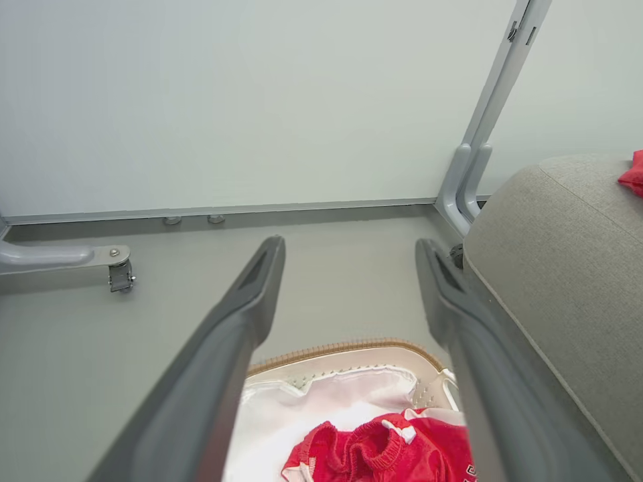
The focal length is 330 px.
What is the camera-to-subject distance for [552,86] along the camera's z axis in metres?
0.701

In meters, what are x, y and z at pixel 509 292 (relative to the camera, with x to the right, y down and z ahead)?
(0.314, 0.086, 0.524)

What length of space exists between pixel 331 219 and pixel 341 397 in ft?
1.542

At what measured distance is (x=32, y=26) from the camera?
0.431 metres

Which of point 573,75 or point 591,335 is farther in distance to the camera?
point 573,75

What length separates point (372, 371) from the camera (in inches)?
17.87

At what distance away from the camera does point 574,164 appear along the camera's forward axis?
48.4 centimetres

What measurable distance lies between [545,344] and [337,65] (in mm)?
571

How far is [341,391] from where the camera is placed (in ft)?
1.494

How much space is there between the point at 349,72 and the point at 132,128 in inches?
15.36

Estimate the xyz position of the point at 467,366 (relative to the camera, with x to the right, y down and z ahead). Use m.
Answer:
(0.031, 0.027, 0.068)

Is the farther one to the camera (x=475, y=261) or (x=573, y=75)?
(x=573, y=75)

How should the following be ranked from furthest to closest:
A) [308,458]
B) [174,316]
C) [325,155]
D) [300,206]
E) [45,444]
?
[300,206], [325,155], [174,316], [45,444], [308,458]

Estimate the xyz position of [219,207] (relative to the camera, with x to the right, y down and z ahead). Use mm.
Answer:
(-216, -71, 705)

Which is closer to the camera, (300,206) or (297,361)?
(297,361)

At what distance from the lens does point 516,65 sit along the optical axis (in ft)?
2.133

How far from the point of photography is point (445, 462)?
348mm

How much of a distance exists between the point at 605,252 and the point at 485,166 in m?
0.466

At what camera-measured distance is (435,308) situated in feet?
0.276

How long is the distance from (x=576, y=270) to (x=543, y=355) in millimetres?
145

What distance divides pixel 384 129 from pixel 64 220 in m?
0.656

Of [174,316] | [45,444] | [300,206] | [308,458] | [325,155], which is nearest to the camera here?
[308,458]

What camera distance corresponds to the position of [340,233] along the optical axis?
808 mm
